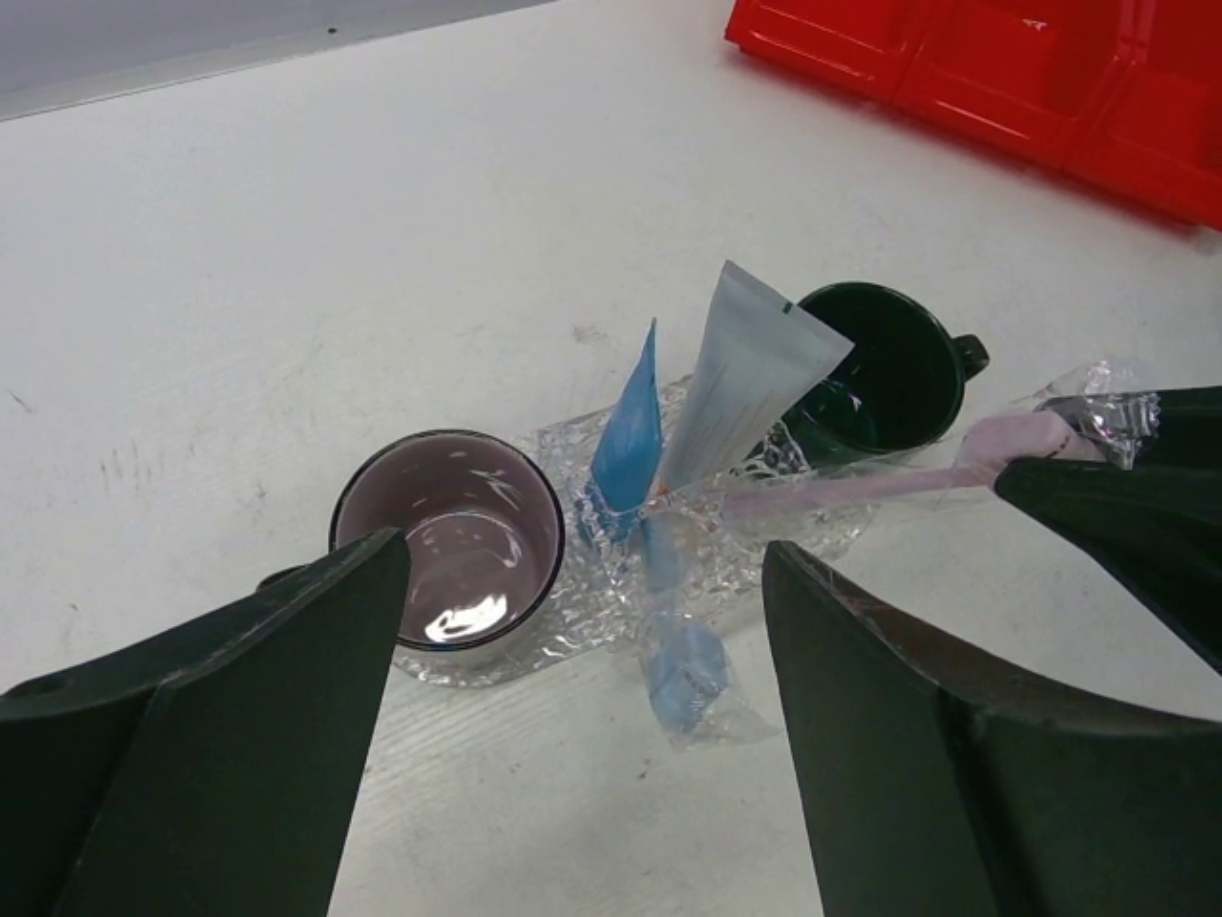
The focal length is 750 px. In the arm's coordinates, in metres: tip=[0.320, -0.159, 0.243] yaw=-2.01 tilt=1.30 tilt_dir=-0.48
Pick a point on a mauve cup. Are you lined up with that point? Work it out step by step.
Mauve cup: pixel (472, 505)
Going straight down, the gripper lands at: (541, 695)
Error right in the picture ≈ -0.037 m
Error up in the picture ≈ 0.084 m
Picture right, in the arm's axes = (cos(yaw), sin(yaw)) = (cos(-2.01), sin(-2.01)) = (-0.425, -0.905)
Picture up, in the arm's axes = (-sin(yaw), cos(yaw)) = (0.905, -0.425)
Move = error right · picture right + error up · picture up = -0.037 · (-0.425, -0.905) + 0.084 · (0.905, -0.425) = (0.092, -0.002) m
Target = tip + move = (0.320, -0.159) + (0.092, -0.002) = (0.412, -0.161) m
Length of the move = √(0.092² + (-0.002)²) = 0.092 m
Lined up (within 0.02 m)? 0.092 ≥ 0.02, so no
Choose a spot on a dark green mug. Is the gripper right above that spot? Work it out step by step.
Dark green mug: pixel (892, 396)
Going straight down, the gripper lands at: (541, 695)
Error right in the picture ≈ 0.176 m
Error up in the picture ≈ 0.150 m
Picture right, in the arm's axes = (cos(yaw), sin(yaw)) = (cos(-2.01), sin(-2.01)) = (-0.425, -0.905)
Picture up, in the arm's axes = (-sin(yaw), cos(yaw)) = (0.905, -0.425)
Move = error right · picture right + error up · picture up = 0.176 · (-0.425, -0.905) + 0.150 · (0.905, -0.425) = (0.061, -0.223) m
Target = tip + move = (0.320, -0.159) + (0.061, -0.223) = (0.381, -0.382) m
Length of the move = √(0.061² + (-0.223)²) = 0.231 m
Lined up (within 0.02 m)? 0.231 ≥ 0.02, so no
